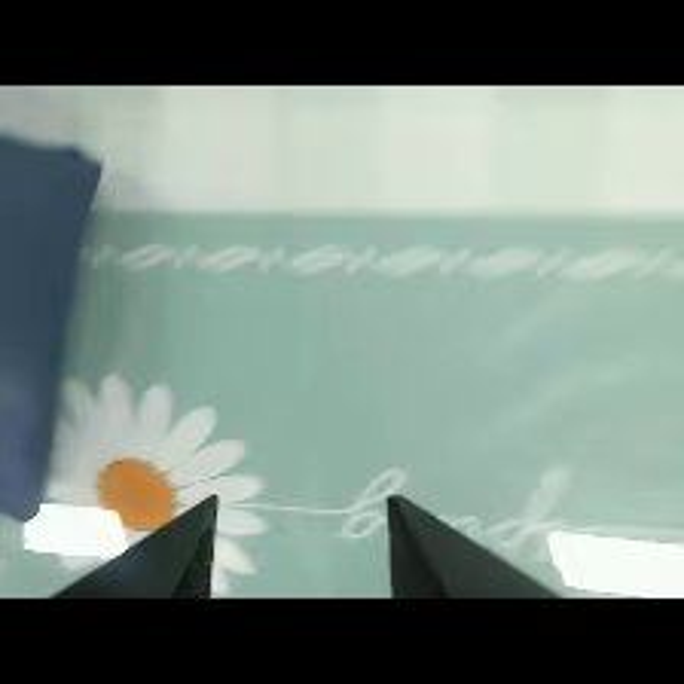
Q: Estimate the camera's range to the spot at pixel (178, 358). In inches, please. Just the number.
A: 12.0
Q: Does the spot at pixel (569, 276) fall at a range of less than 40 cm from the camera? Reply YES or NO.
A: YES
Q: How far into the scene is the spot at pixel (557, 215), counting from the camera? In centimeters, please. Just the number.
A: 25.9
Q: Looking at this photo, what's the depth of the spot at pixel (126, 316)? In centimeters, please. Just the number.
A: 30.3
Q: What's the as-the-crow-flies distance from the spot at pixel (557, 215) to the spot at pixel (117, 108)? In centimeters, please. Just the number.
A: 17.2
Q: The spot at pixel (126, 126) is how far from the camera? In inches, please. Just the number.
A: 10.8
